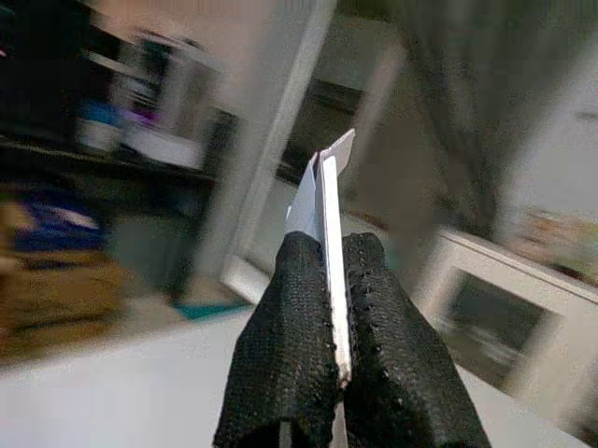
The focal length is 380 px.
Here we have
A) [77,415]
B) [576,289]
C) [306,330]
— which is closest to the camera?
[306,330]

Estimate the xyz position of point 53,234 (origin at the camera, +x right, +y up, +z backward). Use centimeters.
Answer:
(-66.3, -4.1, -101.2)

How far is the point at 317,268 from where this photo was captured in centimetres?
7.5

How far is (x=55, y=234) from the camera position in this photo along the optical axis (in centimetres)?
101.6

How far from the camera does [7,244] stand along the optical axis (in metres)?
0.938

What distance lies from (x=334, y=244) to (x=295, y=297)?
2.0 centimetres

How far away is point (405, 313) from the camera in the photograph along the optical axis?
0.065 m

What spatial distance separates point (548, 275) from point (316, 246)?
3.041ft

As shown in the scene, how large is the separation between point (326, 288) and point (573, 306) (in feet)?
3.142

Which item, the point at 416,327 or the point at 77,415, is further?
the point at 77,415

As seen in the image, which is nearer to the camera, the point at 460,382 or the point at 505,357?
the point at 460,382

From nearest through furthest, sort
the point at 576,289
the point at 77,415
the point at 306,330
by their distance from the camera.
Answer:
the point at 306,330, the point at 77,415, the point at 576,289

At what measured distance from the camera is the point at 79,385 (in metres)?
0.320

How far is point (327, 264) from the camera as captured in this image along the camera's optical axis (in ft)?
0.250

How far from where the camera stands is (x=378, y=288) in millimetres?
68

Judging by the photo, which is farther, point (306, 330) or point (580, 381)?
point (580, 381)

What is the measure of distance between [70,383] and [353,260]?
0.343 m

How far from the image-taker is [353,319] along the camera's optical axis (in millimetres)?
65

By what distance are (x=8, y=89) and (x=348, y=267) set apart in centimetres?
114.1

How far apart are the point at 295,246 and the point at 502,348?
976 millimetres

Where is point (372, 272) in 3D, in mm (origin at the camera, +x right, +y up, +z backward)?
(14, -10, -73)

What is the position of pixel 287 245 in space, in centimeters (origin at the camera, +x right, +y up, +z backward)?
(-0.3, -0.6, -8.4)

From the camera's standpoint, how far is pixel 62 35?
0.930 metres
